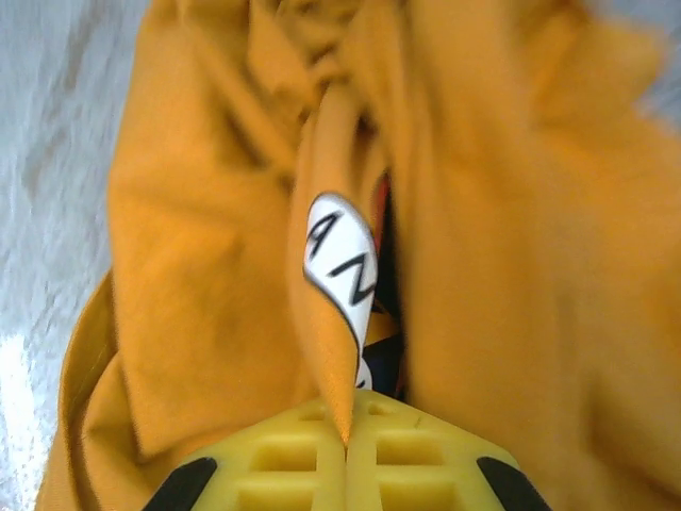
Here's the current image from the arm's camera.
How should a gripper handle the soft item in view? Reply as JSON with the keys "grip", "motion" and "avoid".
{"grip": "pinch a fold of the fabric firmly", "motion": "lift slowly and smoothly", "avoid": "yanking or snagging the cloth"}
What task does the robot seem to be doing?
Grasping a piece of cloth
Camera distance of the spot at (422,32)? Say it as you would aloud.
Five inches
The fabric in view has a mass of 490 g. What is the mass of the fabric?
490 g
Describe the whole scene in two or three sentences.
A crumpled orange cloth with part of a black-and-white printed design lies on a pale, shiny surface. Yellow gripper fingers at the bottom of the view are closed around a fold of the fabric. The right side of the picture is blurry.
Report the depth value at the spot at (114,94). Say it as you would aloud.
Seven inches
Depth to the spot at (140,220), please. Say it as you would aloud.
Five inches
